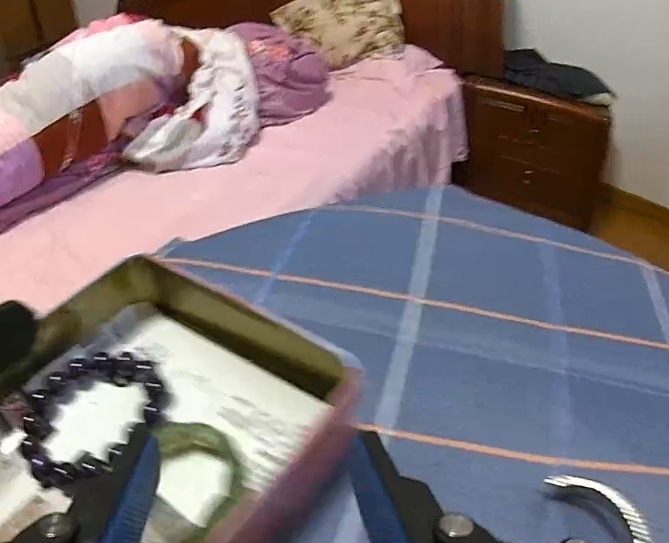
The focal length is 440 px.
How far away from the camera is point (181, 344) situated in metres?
0.237

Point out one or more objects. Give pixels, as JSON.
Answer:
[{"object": "bangle", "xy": [204, 449]}]

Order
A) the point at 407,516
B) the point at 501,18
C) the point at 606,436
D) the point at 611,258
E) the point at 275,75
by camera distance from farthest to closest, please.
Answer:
the point at 501,18 → the point at 275,75 → the point at 611,258 → the point at 606,436 → the point at 407,516

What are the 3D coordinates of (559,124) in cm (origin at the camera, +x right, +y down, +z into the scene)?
(76.7, -50.1, 128.7)

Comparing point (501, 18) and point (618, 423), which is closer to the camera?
point (618, 423)

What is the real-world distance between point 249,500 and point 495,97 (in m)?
1.528

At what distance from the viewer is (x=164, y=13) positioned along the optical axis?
6.263 ft

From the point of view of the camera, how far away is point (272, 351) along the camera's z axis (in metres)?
0.209

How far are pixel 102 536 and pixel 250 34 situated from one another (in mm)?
1267

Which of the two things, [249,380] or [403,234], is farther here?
[403,234]

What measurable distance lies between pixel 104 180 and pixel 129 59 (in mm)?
269

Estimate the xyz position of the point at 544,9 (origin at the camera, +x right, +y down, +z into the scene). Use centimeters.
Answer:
(88.9, -105.4, 139.6)

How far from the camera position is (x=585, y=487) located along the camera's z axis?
16.2cm

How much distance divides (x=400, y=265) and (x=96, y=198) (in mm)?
697

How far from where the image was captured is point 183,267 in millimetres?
299

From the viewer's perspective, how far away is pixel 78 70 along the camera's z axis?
69.6 cm

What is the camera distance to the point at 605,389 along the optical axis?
212 mm

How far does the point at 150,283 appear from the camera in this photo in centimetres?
24.6
